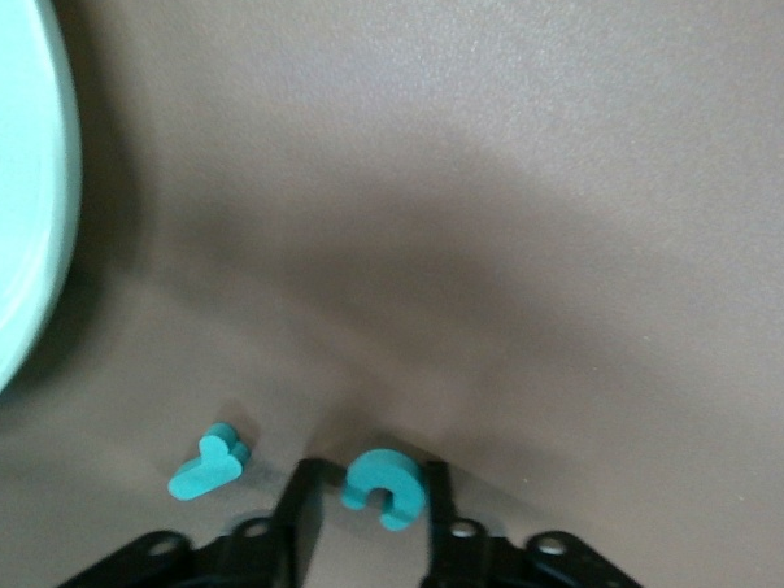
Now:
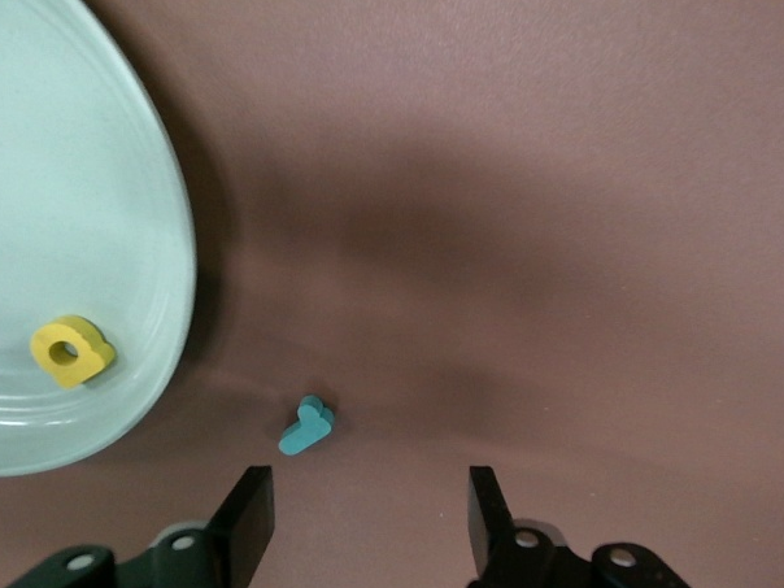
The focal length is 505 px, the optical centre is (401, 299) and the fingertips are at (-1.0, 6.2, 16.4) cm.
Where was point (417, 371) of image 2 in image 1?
[366, 410]
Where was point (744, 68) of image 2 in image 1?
out of view
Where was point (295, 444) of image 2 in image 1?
[190, 487]
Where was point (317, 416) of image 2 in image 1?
[225, 453]
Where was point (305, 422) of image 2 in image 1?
[208, 459]
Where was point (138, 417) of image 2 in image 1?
out of view
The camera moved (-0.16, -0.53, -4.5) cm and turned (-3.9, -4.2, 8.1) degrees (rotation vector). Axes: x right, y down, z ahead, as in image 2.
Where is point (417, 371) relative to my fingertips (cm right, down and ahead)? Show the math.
In image 1: (366, 410)
Lens distortion: small
Without the rotation = (366, 410) rotated by (3.9, 4.2, -8.1) degrees = (417, 376)
Disparity in y = 376 - 371 = 5 px, too small to triangulate
Depth by eye ≈ 19.7 cm
Right of the camera = (x - centre x) × depth / focal length = (417 - 401) × 19.7 / 505 = 0.6 cm
Down from the camera = (y - centre y) × depth / focal length = (371 - 299) × 19.7 / 505 = 2.8 cm
Offset = (right, down, depth) - fingertips = (0.6, 2.8, 19.7) - (-1.0, 6.2, 16.4) = (1.6, -3.4, 3.3) cm
Would closing now pinch that exact spot? no
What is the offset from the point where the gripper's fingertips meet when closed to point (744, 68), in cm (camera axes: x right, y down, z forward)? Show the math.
In image 1: out of view, so can't triangulate
Depth by eye ≈ 15.1 cm
Right of the camera ≈ 10.4 cm
Down from the camera ≈ -7.0 cm
Offset = (right, down, depth) - fingertips = (10.4, -7.0, 15.1) - (-1.0, 6.2, 16.4) = (11.4, -13.2, -1.3) cm
Would closing now pinch that exact spot? no
